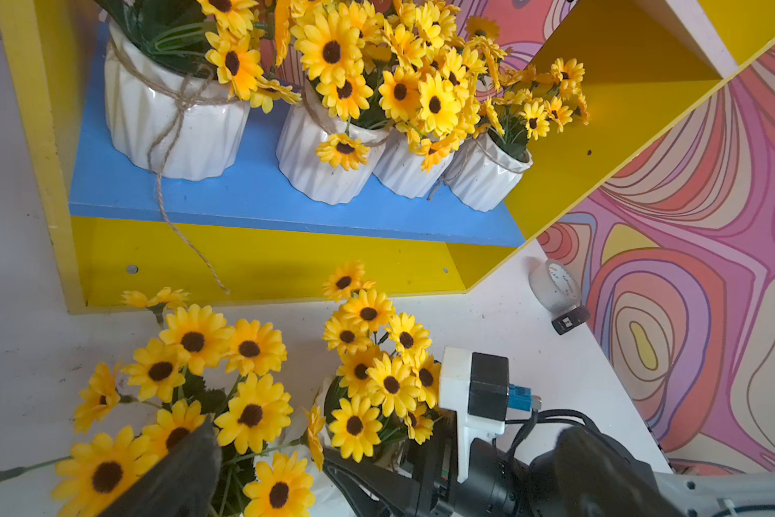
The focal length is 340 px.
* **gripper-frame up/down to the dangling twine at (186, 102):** up: 6.8 cm
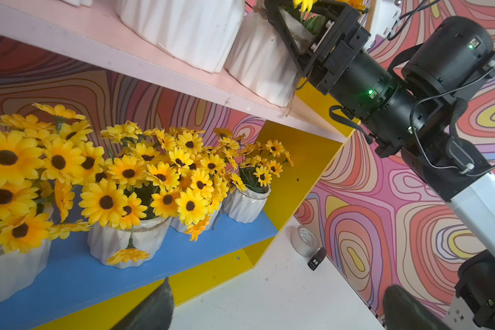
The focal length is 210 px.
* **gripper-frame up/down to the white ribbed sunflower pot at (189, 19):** up: 11.3 cm
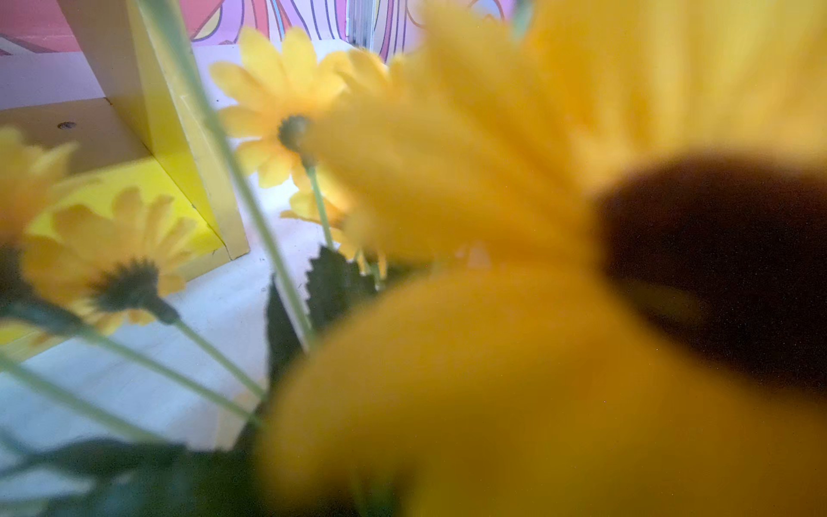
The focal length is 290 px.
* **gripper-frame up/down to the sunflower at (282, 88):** up: 9.1 cm
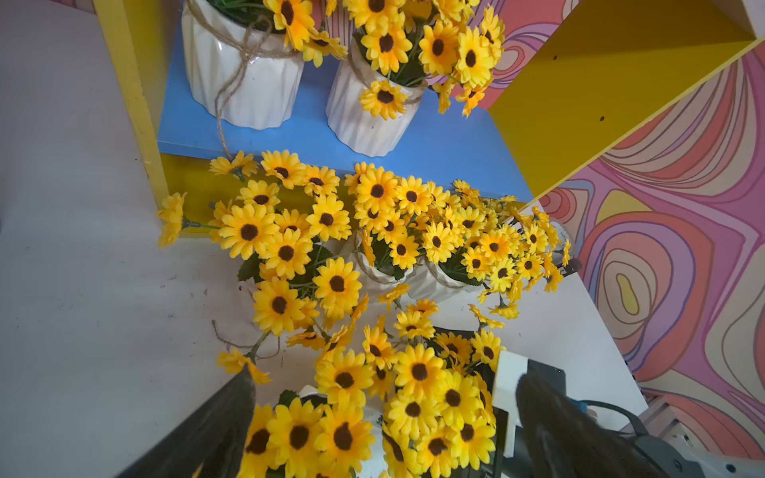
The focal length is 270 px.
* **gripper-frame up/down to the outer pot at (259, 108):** up: 7.5 cm
